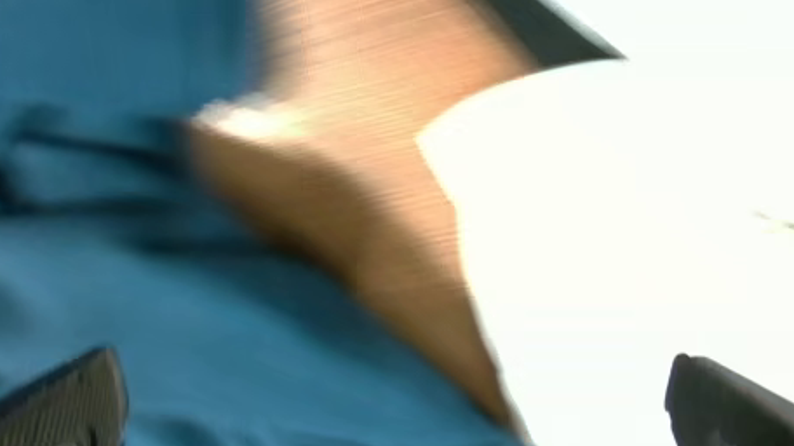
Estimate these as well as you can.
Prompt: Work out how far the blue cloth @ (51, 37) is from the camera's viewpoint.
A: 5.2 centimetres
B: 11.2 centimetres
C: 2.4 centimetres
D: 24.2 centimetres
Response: D: 24.2 centimetres

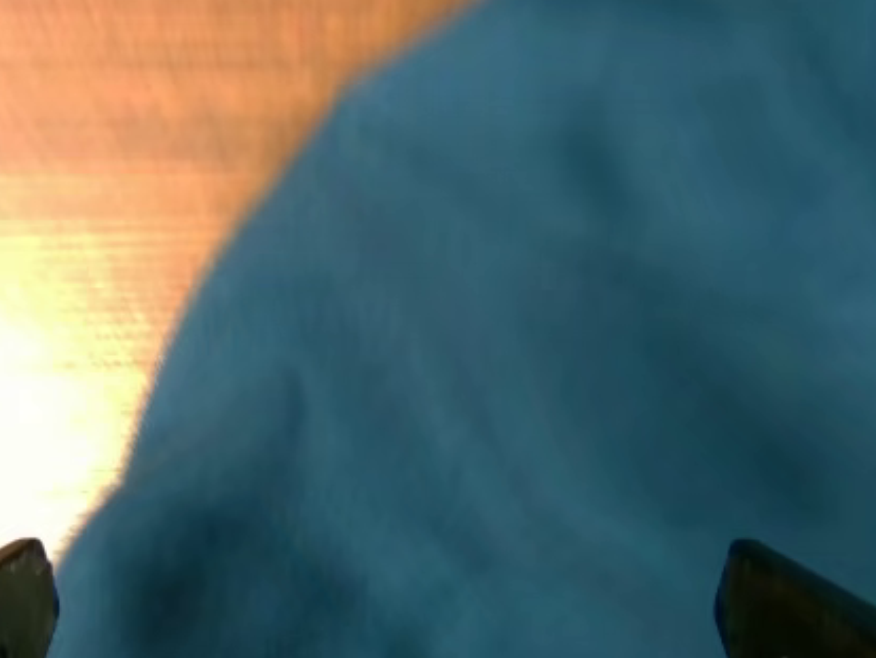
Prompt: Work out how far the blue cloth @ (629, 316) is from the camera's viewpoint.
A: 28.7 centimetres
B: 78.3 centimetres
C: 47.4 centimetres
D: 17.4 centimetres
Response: D: 17.4 centimetres

